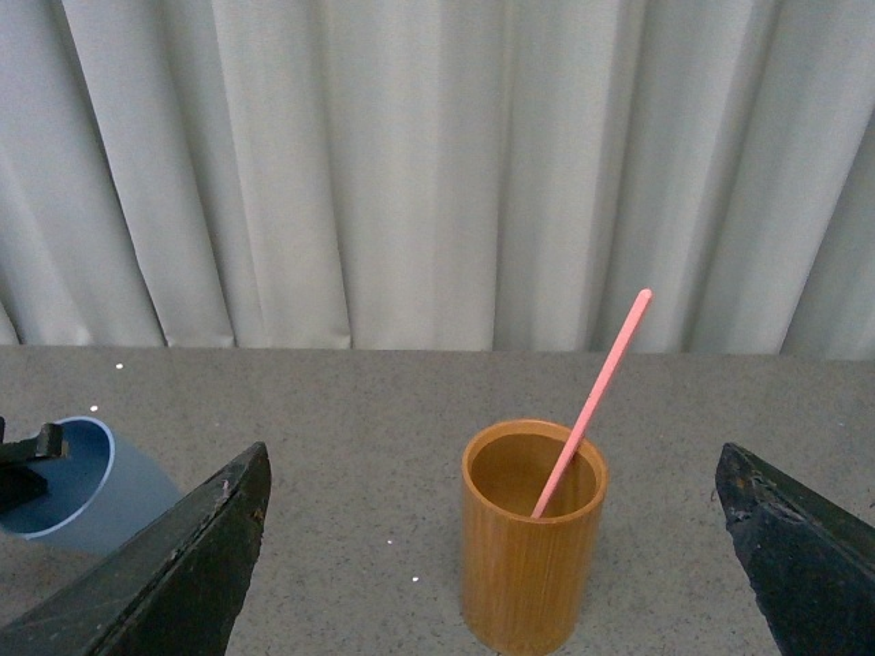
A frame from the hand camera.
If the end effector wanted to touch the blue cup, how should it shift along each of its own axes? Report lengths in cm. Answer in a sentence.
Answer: To bring the fingertips to the blue cup, the gripper must move 19.8 cm left, 16.7 cm down and 15.0 cm forward.
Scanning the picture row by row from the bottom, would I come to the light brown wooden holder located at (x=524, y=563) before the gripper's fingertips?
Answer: Yep.
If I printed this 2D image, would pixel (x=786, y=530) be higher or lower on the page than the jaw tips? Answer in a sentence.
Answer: Pixel (x=786, y=530) is lower in the 2D image.
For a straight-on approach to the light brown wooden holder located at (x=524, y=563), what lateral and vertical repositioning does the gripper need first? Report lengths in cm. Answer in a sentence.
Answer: The gripper is lined up with the light brown wooden holder once it moves 3.9 cm right and 18.7 cm down.
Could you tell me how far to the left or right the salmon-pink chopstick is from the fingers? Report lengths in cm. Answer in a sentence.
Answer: In the left-right direction, the salmon-pink chopstick is displaced from the claw by 11.0 cm right.
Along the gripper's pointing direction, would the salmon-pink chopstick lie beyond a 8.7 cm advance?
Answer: yep
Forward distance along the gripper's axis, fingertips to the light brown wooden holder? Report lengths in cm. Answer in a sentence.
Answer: The fingertips would draw level with the light brown wooden holder after a forward move of 11.8 cm.
